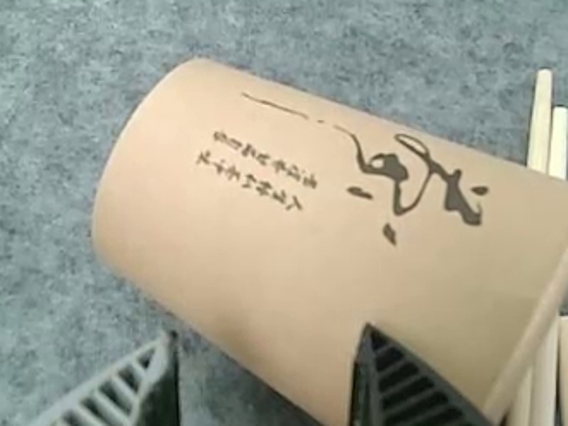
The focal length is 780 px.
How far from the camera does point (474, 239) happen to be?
133mm

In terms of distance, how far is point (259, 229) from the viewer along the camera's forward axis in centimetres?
14.4

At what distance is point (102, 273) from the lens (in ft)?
0.66

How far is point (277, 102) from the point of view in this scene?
0.517 feet

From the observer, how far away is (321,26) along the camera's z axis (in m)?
0.24

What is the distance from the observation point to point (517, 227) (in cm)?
13.2

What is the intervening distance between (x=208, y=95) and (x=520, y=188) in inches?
2.50

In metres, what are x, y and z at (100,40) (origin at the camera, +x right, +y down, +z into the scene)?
(-0.054, -0.051, 0.230)

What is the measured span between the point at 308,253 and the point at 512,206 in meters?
0.04

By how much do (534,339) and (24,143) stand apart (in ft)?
0.48

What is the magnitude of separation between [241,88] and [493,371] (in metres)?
0.07

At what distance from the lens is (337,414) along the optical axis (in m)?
0.14

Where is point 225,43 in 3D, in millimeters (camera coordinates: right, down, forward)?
(-17, -51, 233)

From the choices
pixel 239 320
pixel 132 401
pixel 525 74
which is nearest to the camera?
pixel 132 401

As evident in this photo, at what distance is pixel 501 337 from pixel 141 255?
0.236ft

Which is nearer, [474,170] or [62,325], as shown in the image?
[474,170]

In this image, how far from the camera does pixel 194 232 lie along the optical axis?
0.489ft

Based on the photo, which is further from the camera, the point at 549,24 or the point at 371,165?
the point at 549,24

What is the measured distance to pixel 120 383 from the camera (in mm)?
112

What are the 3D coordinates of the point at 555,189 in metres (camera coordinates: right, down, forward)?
(0.047, -0.004, 0.138)

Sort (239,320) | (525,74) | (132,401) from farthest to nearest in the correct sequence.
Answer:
(525,74), (239,320), (132,401)

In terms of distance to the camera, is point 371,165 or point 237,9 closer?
point 371,165

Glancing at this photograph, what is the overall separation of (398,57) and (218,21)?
5.5 centimetres
